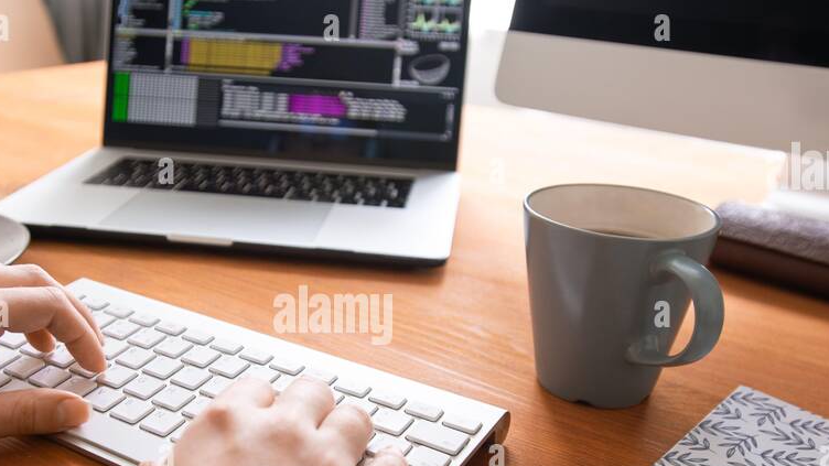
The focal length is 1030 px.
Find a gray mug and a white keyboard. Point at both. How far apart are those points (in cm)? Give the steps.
Gray mug: at (617, 288), depth ≈ 46.5 cm
White keyboard: at (208, 365), depth ≈ 50.3 cm
Offset across the image ≈ 19.1 cm
Depth offset = 50.3 - 46.5 = 3.8 cm
Distance = sqrt(offset across the image^2 + depth offset^2) = sqrt(19.1^2 + 3.8^2) = 19.5 cm
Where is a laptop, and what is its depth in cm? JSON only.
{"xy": [275, 86], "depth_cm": 77.4}
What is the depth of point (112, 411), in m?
0.473
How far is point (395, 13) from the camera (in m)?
0.755
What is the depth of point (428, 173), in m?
0.766
